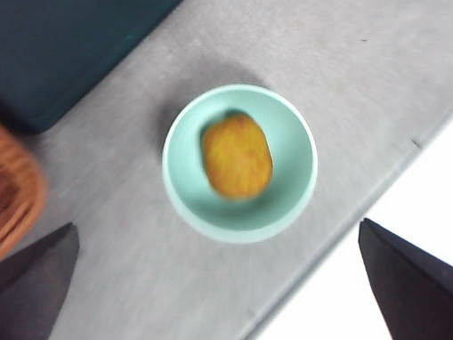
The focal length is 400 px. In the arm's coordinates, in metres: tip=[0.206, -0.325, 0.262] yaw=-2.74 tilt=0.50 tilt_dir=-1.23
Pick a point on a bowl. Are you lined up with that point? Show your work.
Bowl: pixel (182, 189)
Where the gripper would land: (213, 206)
Error right in the image ≈ -0.026 m
Error up in the image ≈ 0.014 m
Image right, in the arm's axes = (cos(yaw), sin(yaw)) = (cos(-2.74), sin(-2.74)) = (-0.920, -0.391)
Image up, in the arm's axes = (-sin(yaw), cos(yaw)) = (0.391, -0.920)
Move = error right × image right + error up × image up = -0.026 × (-0.920, -0.391) + 0.014 × (0.391, -0.920) = (0.029, -0.003) m
Goal = tip + move = (0.206, -0.325) + (0.029, -0.003) = (0.235, -0.328) m
Distance to move = √(0.029² + (-0.003)²) = 0.029 m
Lined up (within 0.02 m)? 0.029 ≥ 0.02, so no
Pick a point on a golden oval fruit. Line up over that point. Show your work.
Golden oval fruit: pixel (238, 156)
Where the gripper would land: (213, 206)
Error right in the image ≈ 0.019 m
Error up in the image ≈ 0.041 m
Image right, in the arm's axes = (cos(yaw), sin(yaw)) = (cos(-2.74), sin(-2.74)) = (-0.920, -0.391)
Image up, in the arm's axes = (-sin(yaw), cos(yaw)) = (0.391, -0.920)
Move = error right × image right + error up × image up = 0.019 × (-0.920, -0.391) + 0.041 × (0.391, -0.920) = (-0.001, -0.045) m
Goal = tip + move = (0.206, -0.325) + (-0.001, -0.045) = (0.205, -0.370) m
Distance to move = √((-0.001)² + (-0.045)²) = 0.045 m
Lined up before the move (within 0.02 m)? 0.045 ≥ 0.02, so no
